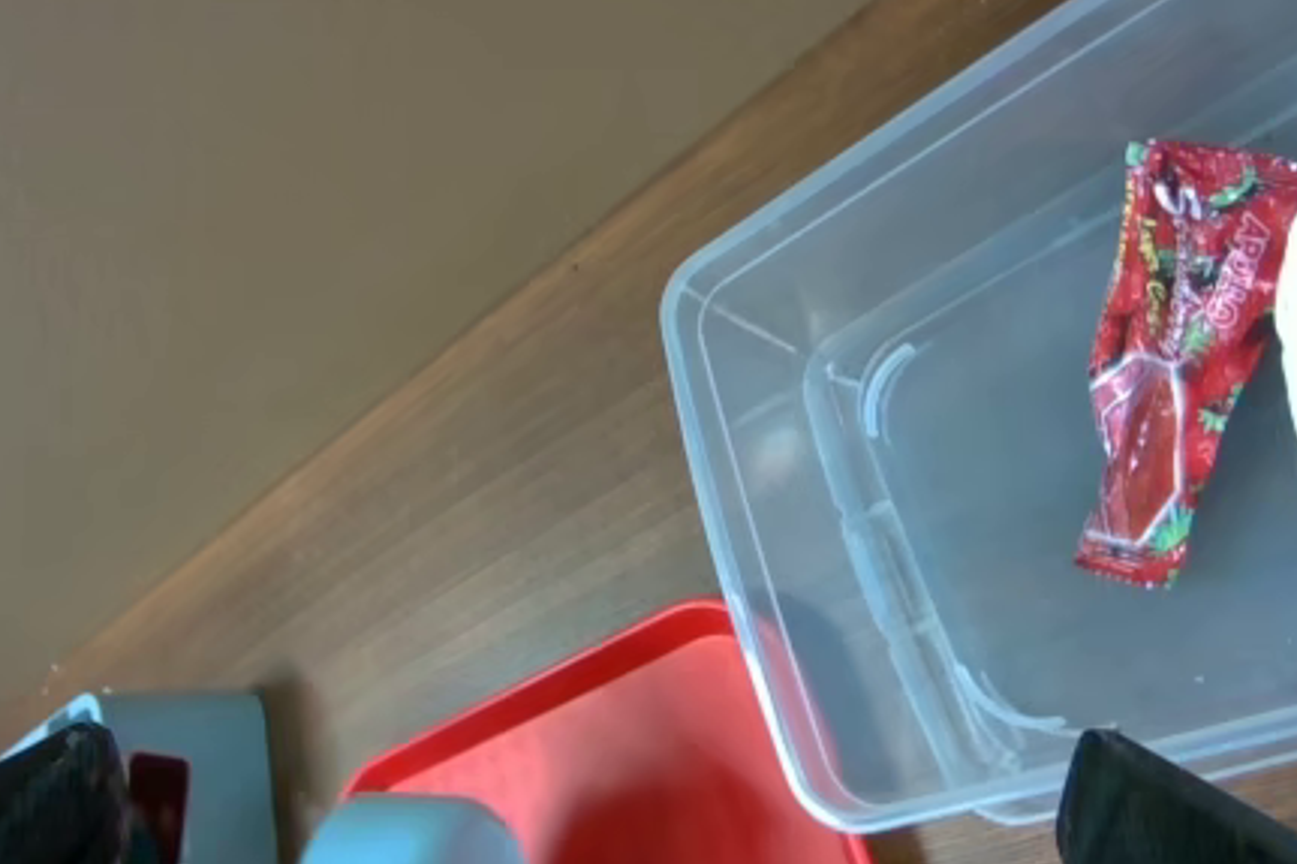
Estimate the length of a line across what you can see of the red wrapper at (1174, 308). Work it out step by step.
Physical size ≈ 13.4 cm
Endpoints: (1078, 561), (1235, 151)
Apparent size = sqrt((1235 - 1078)^2 + (561 - 151)^2) = 439 px
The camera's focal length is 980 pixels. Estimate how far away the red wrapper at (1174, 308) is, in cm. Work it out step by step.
Depth = focal length * physical size / apparent size = 980 * 13.4 / 439 = 29.9 cm
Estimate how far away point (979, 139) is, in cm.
29.9
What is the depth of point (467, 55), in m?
0.401
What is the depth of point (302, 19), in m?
0.369
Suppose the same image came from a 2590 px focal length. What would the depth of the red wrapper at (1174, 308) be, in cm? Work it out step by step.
Depth = focal length * physical size / apparent size = 2590 * 13.4 / 439 = 79.1 cm
